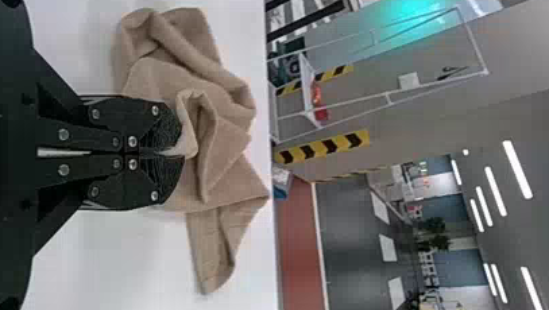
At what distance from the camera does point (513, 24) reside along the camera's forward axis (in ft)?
6.085

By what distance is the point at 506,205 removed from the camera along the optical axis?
6.446 meters

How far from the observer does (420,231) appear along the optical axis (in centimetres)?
1333.2

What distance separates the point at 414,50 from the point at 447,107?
1.771 feet

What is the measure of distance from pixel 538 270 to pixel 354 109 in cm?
605.6

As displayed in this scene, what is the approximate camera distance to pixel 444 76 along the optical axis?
1.985m

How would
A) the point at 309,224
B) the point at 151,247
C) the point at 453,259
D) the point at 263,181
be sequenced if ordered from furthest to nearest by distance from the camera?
1. the point at 453,259
2. the point at 309,224
3. the point at 263,181
4. the point at 151,247

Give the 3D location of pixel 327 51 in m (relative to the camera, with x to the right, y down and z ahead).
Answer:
(0.450, -0.883, 2.476)

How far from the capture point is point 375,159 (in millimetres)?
2558

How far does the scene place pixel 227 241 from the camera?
414 mm

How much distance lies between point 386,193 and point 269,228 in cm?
806.5

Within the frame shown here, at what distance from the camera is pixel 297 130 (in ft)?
7.868

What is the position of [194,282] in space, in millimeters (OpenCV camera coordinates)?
(-98, 157, 365)

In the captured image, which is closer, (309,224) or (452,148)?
(452,148)

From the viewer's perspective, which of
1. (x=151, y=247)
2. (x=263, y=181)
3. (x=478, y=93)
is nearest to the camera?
(x=151, y=247)

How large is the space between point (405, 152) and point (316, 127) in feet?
2.652

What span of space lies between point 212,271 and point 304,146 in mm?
2018

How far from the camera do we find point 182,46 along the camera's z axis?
14.63 inches

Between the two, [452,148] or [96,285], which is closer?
[96,285]

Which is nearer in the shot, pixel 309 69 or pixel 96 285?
pixel 96 285

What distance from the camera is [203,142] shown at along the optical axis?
382 millimetres

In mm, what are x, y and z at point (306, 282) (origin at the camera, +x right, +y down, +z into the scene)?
(287, 1126, 2589)

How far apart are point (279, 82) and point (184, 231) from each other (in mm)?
2499
